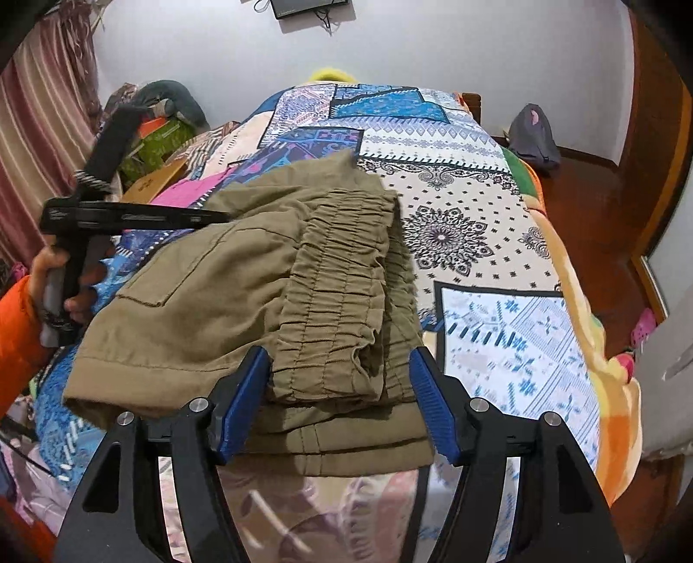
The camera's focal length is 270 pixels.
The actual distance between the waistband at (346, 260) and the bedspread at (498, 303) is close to 5.3in.
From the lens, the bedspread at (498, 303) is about 7.5in away.
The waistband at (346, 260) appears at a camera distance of 6.0in.
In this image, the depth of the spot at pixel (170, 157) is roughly 38.1in.
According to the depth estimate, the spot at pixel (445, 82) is 43.2in from the camera.
